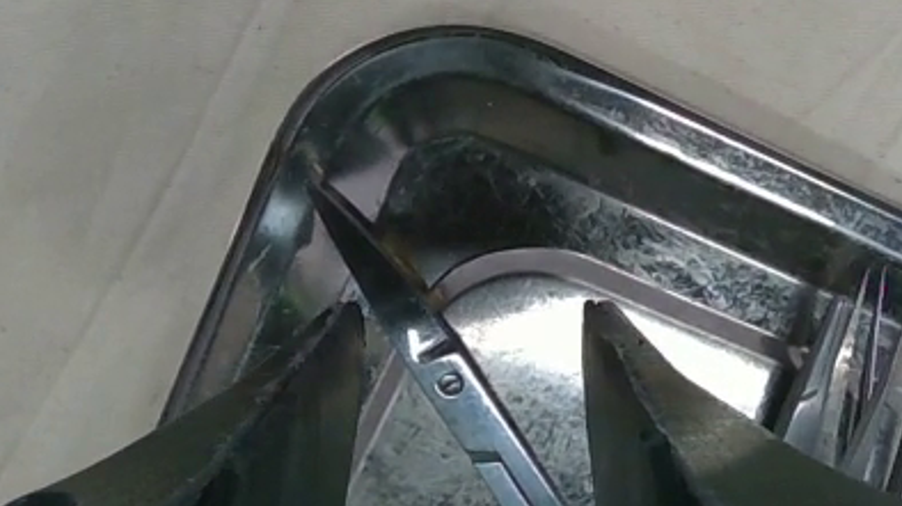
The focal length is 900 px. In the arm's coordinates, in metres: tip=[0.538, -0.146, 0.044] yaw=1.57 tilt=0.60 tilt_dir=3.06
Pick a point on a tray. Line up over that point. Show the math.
Tray: at (532, 83)
Where the gripper would land: (472, 273)
Offset right in the picture ≈ 0.011 m
Offset up in the picture ≈ 0.036 m
Picture right, in the arm's axes = (cos(yaw), sin(yaw)) = (cos(1.57), sin(1.57)) = (0.001, 1.000)
Picture up, in the arm's axes = (-sin(yaw), cos(yaw)) = (-1.000, 0.001)
Move = offset right · picture right + offset up · picture up = 0.011 · (0.001, 1.000) + 0.036 · (-1.000, 0.001) = (-0.036, 0.011) m
New position = tip + move = (0.538, -0.146) + (-0.036, 0.011) = (0.502, -0.135) m
Length of the move = √((-0.036)² + 0.011²) = 0.038 m
Lined up already (within 0.02 m)? 0.038 ≥ 0.02, so no
